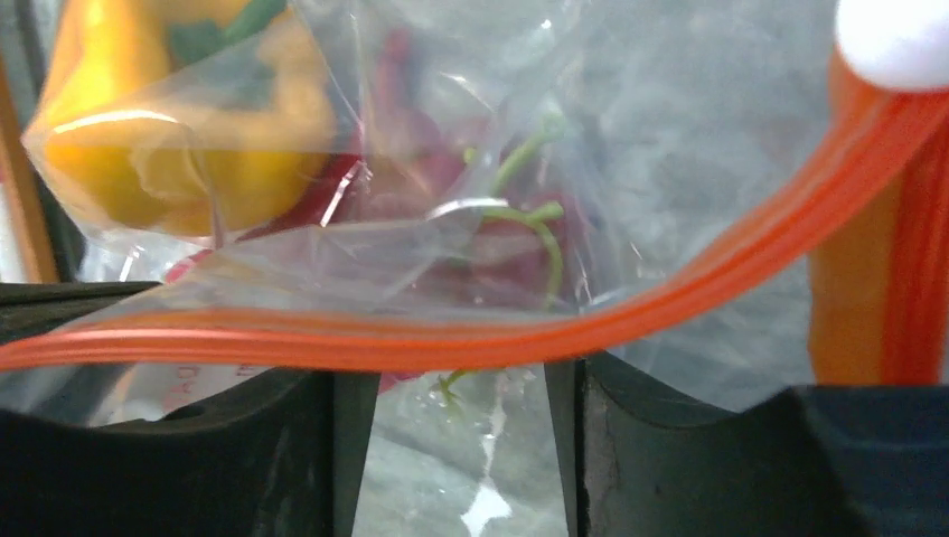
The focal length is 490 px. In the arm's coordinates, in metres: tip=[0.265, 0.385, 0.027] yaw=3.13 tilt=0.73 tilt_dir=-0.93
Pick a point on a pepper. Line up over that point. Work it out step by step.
Pepper: at (172, 165)
Spot straight below the gripper: (466, 326)
Gap right in the image ≈ -0.063 m
Gap up in the image ≈ 0.050 m
Image right, in the arm's axes = (cos(yaw), sin(yaw)) = (cos(3.13), sin(3.13)) = (-1.000, 0.012)
Image up, in the arm's axes = (-sin(yaw), cos(yaw)) = (-0.012, -1.000)
Move = gap right · image right + gap up · image up = -0.063 · (-1.000, 0.012) + 0.050 · (-0.012, -1.000) = (0.062, -0.051) m
New position = tip + move = (0.265, 0.385) + (0.062, -0.051) = (0.327, 0.334) m
Length of the move = √(0.062² + (-0.051)²) = 0.080 m
Lined up before the move (within 0.02 m)? 0.080 ≥ 0.02, so no
